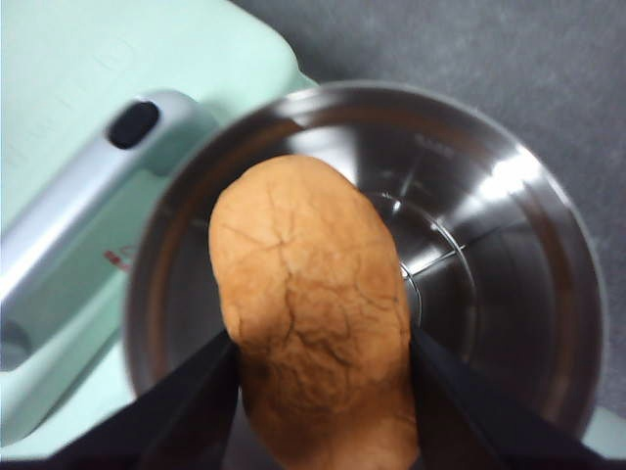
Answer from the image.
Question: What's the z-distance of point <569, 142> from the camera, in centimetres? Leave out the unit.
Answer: 30.5

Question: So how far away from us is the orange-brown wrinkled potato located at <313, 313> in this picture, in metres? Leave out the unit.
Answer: 0.103

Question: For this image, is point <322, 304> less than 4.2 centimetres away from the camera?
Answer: no

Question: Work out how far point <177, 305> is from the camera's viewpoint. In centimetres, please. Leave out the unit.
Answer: 16.3

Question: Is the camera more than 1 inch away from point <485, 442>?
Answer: yes

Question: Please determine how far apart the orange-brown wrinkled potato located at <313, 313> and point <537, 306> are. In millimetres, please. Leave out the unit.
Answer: 96

